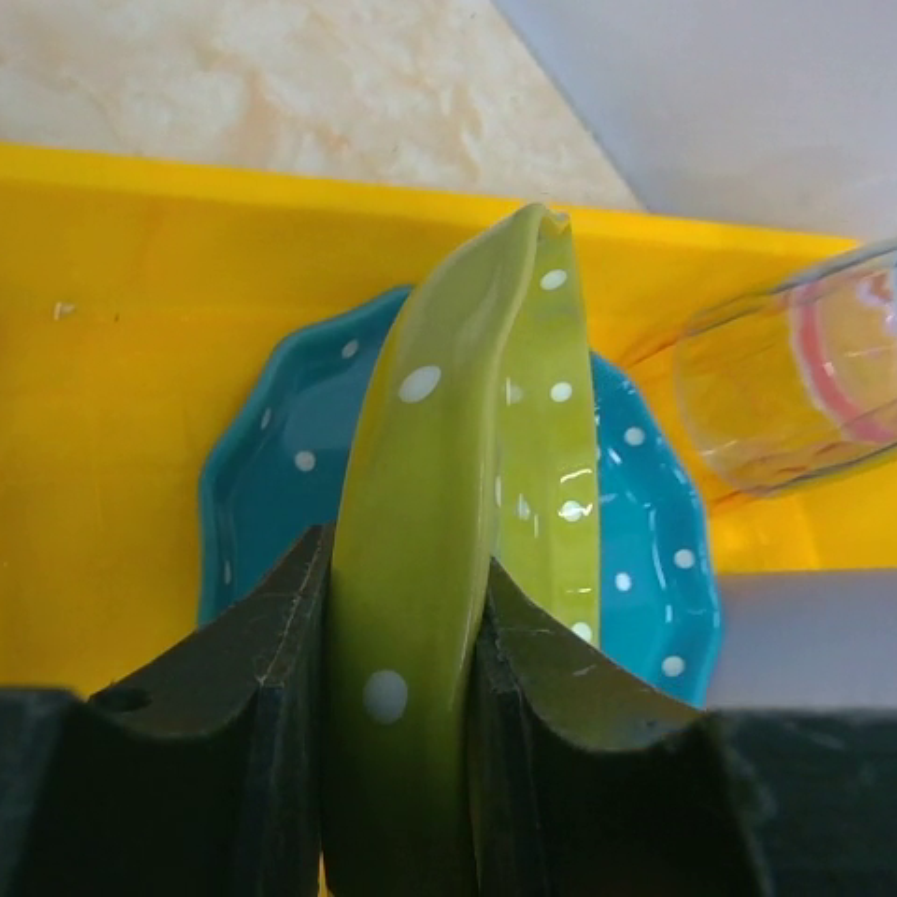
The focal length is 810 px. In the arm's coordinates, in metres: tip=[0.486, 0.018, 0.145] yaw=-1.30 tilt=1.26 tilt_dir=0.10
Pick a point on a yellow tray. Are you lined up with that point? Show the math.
Yellow tray: pixel (105, 279)
Spot straight below the gripper: (213, 627)
Error right in the picture ≈ -0.047 m
Error up in the picture ≈ 0.099 m
Picture right, in the arm's axes = (cos(yaw), sin(yaw)) = (cos(-1.30), sin(-1.30)) = (0.267, -0.964)
Picture up, in the arm's axes = (-sin(yaw), cos(yaw)) = (0.964, 0.267)
Move = error right × picture right + error up × picture up = -0.047 × (0.267, -0.964) + 0.099 × (0.964, 0.267) = (0.083, 0.072) m
New position = tip + move = (0.486, 0.018) + (0.083, 0.072) = (0.569, 0.090) m
Distance to move = √(0.083² + 0.072²) = 0.110 m
Lined up (within 0.02 m)? 0.110 ≥ 0.02, so no
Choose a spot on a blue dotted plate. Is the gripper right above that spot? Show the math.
Blue dotted plate: pixel (281, 453)
Spot straight below the gripper: (213, 627)
Error right in the picture ≈ 0.010 m
Error up in the picture ≈ 0.050 m
Picture right, in the arm's axes = (cos(yaw), sin(yaw)) = (cos(-1.30), sin(-1.30)) = (0.267, -0.964)
Picture up, in the arm's axes = (-sin(yaw), cos(yaw)) = (0.964, 0.267)
Move = error right × picture right + error up × picture up = 0.010 × (0.267, -0.964) + 0.050 × (0.964, 0.267) = (0.051, 0.004) m
New position = tip + move = (0.486, 0.018) + (0.051, 0.004) = (0.537, 0.022) m
Distance to move = √(0.051² + 0.004²) = 0.051 m
Lined up (within 0.02 m)? 0.051 ≥ 0.02, so no
